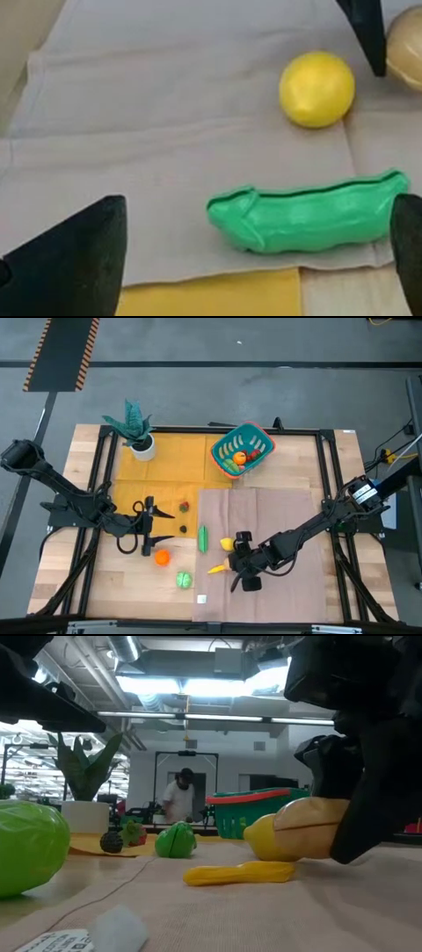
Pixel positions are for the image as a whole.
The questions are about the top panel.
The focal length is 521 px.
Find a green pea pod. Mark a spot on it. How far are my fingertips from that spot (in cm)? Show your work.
Where the fingertips would meet: pixel (255, 224), depth ≈ 11.0 cm
Green pea pod: pixel (310, 209), depth ≈ 23.8 cm
Forward = object depth - fingertip depth = 23.8 - 11.0 = 12.8 cm
Right of the fingertips ≈ 3.7 cm
Down from the fingertips ≈ 1.6 cm
Total distance = sqrt(forward^2 + right^2 + down^2) = sqrt(12.8^2 + 3.7^2 + 1.6^2) = 13.4 cm
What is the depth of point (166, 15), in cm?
45.6
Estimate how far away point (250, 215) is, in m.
0.241
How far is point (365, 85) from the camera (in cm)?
33.5
